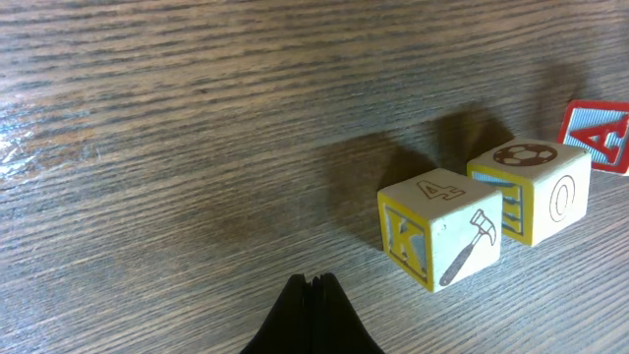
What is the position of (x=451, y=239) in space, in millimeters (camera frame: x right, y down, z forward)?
(44, 20, 101)

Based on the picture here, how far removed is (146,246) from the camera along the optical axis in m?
0.095

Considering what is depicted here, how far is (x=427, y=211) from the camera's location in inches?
3.99

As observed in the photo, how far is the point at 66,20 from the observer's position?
0.243 ft

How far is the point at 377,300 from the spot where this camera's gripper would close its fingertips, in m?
0.055

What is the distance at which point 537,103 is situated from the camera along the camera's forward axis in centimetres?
14.2

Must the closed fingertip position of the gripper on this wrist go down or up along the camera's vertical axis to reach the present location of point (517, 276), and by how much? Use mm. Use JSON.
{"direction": "down", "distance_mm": 21}

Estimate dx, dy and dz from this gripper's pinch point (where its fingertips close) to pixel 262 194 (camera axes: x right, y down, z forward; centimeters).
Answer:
(-1.6, -2.8, 0.9)

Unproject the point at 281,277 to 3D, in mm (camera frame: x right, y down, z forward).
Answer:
(-12, 37, 116)

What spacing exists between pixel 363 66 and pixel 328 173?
38mm

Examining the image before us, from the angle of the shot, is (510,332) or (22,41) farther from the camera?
(510,332)

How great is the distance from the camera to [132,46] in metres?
0.080

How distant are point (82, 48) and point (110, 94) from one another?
0.012m

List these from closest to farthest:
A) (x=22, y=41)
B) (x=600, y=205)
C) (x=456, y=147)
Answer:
1. (x=22, y=41)
2. (x=456, y=147)
3. (x=600, y=205)

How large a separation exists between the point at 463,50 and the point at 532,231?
72 millimetres

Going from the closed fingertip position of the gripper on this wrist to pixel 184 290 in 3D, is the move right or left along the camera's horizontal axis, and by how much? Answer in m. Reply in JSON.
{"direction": "left", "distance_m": 0.042}

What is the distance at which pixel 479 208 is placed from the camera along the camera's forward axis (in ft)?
0.335

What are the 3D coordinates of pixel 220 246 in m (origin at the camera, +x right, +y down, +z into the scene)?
(-0.031, 0.022, 0.104)

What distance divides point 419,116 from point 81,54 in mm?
105

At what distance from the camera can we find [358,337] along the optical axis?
58mm

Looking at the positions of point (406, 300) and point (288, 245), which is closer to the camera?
point (288, 245)

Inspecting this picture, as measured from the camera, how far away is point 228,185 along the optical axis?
0.327 ft

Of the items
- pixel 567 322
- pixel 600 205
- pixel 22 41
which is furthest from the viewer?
pixel 567 322

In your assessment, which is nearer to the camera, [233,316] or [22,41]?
[22,41]

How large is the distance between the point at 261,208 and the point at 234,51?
49 mm

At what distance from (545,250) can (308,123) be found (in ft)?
0.531

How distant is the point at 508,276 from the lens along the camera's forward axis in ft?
0.558
